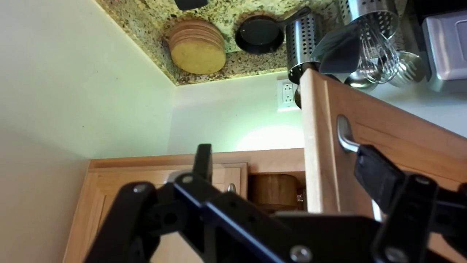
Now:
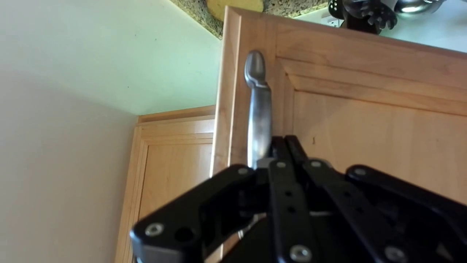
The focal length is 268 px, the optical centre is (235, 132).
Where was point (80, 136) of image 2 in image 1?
[18, 183]
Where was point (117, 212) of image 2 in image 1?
out of view
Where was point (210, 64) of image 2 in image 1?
[166, 109]
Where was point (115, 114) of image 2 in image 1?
[65, 157]
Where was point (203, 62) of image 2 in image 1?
[160, 106]
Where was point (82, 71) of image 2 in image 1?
[32, 104]
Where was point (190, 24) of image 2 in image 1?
[151, 67]
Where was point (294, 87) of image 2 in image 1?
hidden
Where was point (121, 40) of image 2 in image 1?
[80, 75]
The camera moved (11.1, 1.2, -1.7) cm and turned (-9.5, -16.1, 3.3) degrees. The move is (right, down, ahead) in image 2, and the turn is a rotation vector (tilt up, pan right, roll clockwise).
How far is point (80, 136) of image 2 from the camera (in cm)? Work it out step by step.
Match in image 1: (18, 183)
Lens distortion: small
Without the rotation = (18, 183) rotated by (9.5, 16.1, -3.3) degrees = (126, 142)
Disparity in x = 126 - 80 = 46 px
Pixels from centre = 126 - 235 = -109 px
Depth = (focal length · move right - pixels from centre · move ahead) / disparity = (268 · 11.1 - (-109) · (-1.7)) / 46 = (2974.8 - 185.3) / 46 = 2789.5 / 46 = 60.6 cm
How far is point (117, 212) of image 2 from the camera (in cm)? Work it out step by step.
Match in image 1: out of view, so can't triangulate
Estimated depth ≈ 65.0 cm
